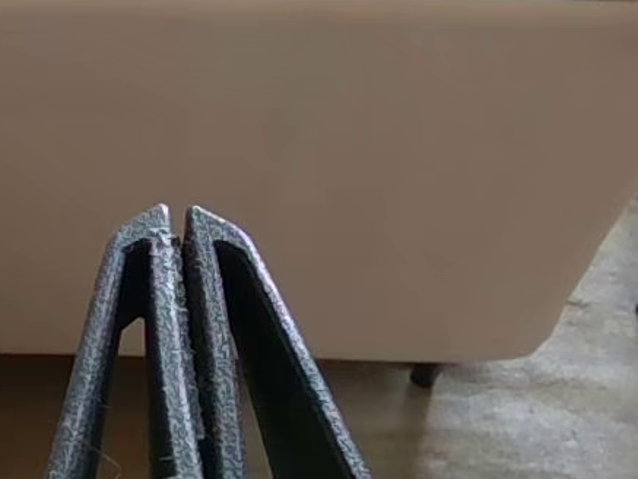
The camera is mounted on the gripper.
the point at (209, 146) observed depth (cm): 94.8
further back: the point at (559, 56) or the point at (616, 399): point at (616, 399)
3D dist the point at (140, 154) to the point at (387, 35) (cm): 25.4
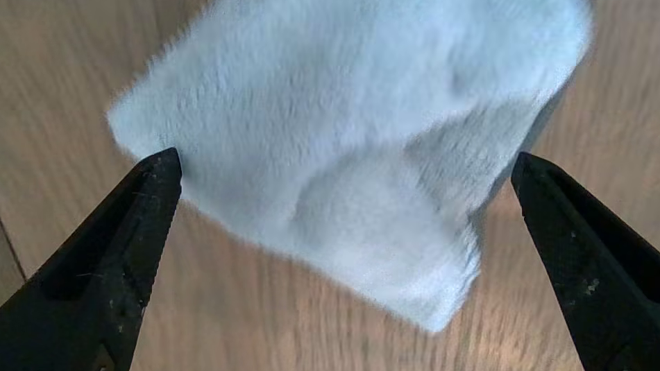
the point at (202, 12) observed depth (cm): 16.3
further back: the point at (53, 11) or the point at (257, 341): point at (257, 341)
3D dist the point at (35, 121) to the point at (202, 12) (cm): 9.8
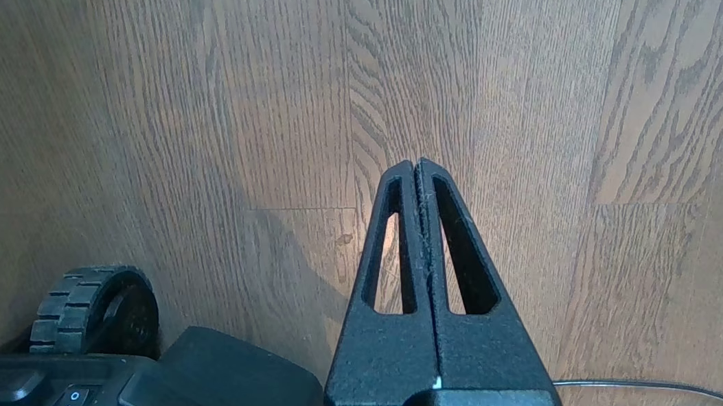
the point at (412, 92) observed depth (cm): 43.0
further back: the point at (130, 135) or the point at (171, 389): point at (130, 135)
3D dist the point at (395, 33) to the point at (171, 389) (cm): 36.9
